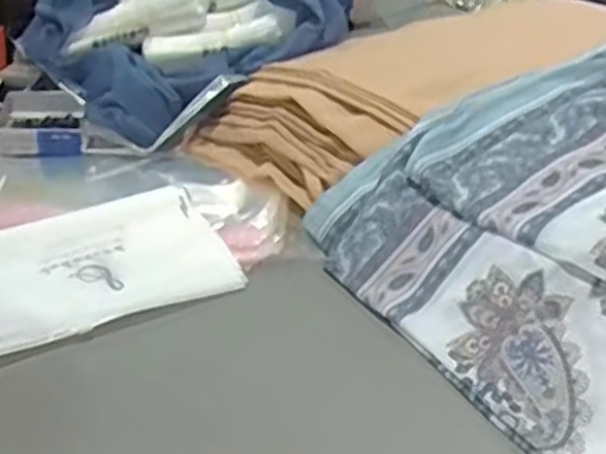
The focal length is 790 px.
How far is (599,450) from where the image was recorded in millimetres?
545

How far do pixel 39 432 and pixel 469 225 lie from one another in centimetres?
38.2

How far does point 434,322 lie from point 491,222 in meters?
0.101

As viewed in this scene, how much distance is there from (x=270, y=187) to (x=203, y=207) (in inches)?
2.98

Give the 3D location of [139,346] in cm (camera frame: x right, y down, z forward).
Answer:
(-13.2, 9.7, 64.2)

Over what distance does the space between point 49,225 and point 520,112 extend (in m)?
0.471

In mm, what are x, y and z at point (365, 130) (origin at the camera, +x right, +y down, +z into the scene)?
(64, -98, 803)

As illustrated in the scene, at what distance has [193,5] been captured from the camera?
40.80 inches

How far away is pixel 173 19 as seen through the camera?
102.5cm

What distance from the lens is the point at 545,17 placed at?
1151mm

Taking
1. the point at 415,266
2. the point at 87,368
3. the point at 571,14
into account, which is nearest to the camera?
the point at 87,368

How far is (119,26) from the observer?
1.008 m

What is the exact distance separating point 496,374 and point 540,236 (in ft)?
0.404

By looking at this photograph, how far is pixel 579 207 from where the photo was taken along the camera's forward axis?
0.658 metres

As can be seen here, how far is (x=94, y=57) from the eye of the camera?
3.285 ft

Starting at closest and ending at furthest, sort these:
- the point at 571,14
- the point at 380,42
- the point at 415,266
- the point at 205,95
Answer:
the point at 415,266, the point at 205,95, the point at 380,42, the point at 571,14

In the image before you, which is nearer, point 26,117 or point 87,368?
point 87,368

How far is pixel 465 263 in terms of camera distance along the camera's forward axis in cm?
66.5

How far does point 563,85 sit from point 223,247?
381 mm

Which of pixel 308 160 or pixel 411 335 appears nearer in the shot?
pixel 411 335

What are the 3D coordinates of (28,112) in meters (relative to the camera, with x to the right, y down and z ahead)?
(-0.326, -0.135, 0.937)

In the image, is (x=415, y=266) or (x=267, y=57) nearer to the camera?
(x=415, y=266)

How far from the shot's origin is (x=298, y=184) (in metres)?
0.818
